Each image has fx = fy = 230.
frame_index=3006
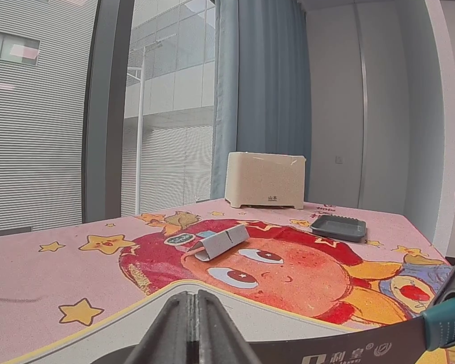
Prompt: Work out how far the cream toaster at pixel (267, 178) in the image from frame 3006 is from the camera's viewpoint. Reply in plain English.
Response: Roughly 0.68 m from the viewpoint.

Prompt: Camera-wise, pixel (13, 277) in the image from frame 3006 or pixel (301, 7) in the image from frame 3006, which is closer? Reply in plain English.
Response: Pixel (13, 277) in the image from frame 3006 is nearer the lens.

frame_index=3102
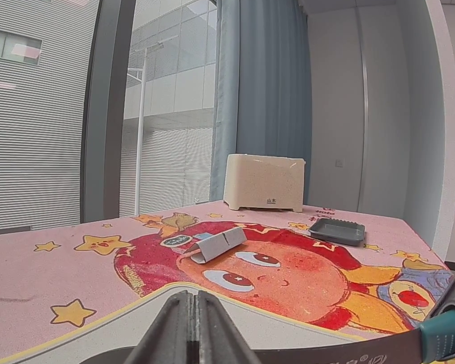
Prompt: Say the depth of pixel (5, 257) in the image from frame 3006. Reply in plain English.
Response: Close to 0.20 m.

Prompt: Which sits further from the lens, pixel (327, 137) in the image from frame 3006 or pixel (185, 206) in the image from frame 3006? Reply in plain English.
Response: Pixel (327, 137) in the image from frame 3006 lies farther out.

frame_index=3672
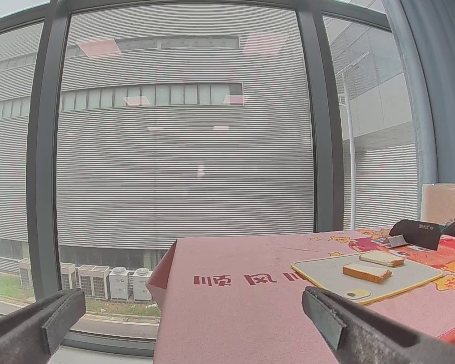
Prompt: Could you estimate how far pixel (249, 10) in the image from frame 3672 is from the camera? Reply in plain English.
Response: The depth is 1.19 m.

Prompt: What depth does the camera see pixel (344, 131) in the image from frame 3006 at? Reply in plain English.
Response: 2.62 m from the camera.

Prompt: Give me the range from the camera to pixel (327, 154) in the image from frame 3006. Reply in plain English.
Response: The camera is 2.74 m from pixel (327, 154) in the image from frame 3006.

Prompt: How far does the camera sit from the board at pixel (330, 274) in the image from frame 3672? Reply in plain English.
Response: About 0.41 m.

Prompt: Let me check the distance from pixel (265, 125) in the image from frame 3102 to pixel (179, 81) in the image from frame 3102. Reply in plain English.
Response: Looks like 0.50 m.

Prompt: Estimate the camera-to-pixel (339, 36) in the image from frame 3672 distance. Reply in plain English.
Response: Pixel (339, 36) in the image from frame 3672 sits about 1.29 m away.

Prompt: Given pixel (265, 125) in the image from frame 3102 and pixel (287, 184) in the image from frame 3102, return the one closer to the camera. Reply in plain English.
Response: The nearer one is pixel (287, 184) in the image from frame 3102.

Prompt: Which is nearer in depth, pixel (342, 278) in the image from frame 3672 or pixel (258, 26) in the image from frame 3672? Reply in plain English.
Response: Pixel (342, 278) in the image from frame 3672 is nearer the lens.

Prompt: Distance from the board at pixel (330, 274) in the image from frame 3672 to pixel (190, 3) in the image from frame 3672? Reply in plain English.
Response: I get 1.44 m.

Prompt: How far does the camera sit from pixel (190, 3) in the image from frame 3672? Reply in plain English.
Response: Somewhere near 1.13 m.

